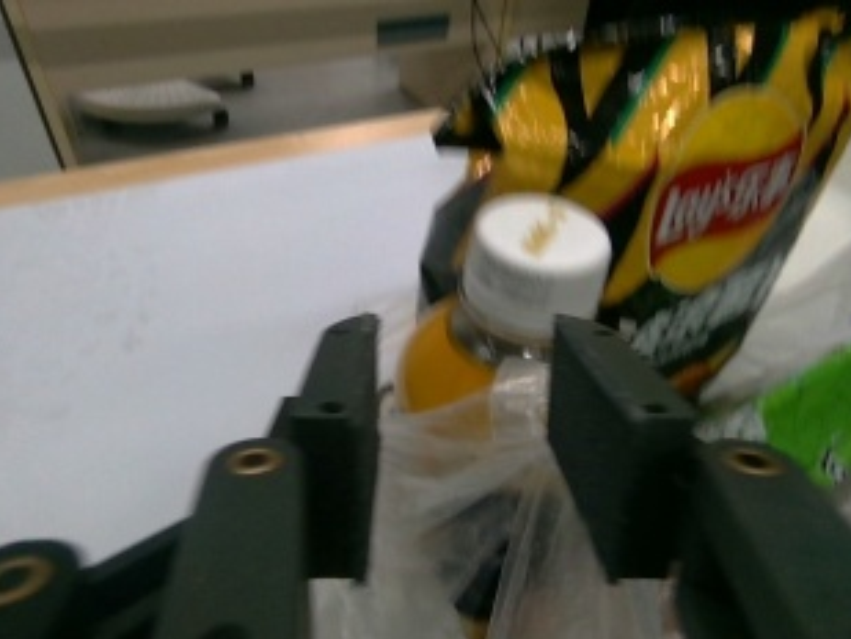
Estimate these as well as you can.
Do you know how wide the white cap is in millimetres?
30

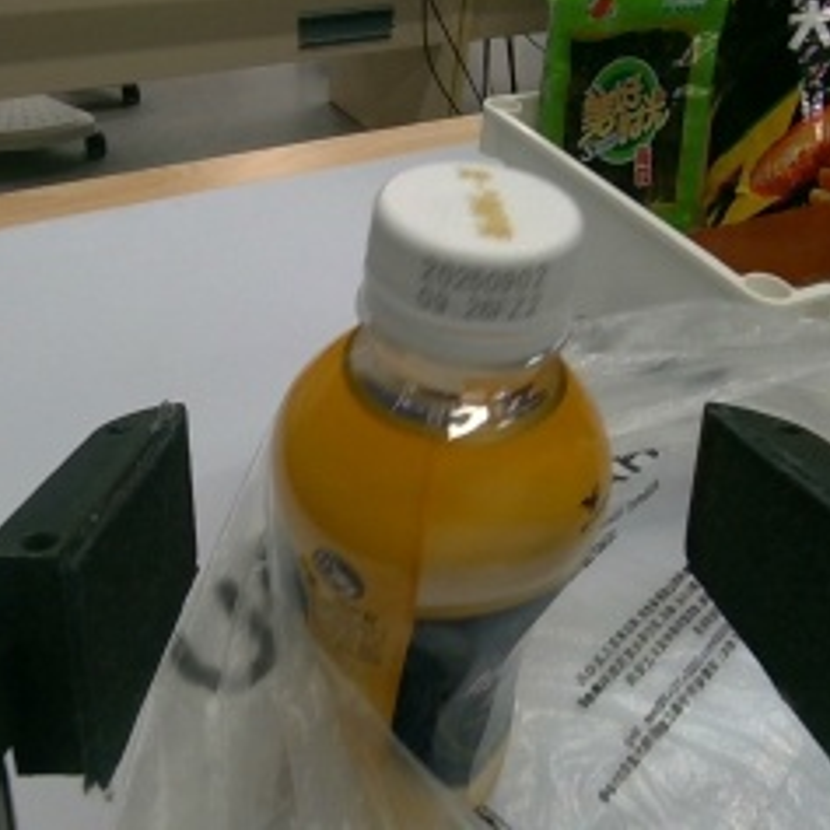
Do you know how wide the bottle is in millimetres?
54

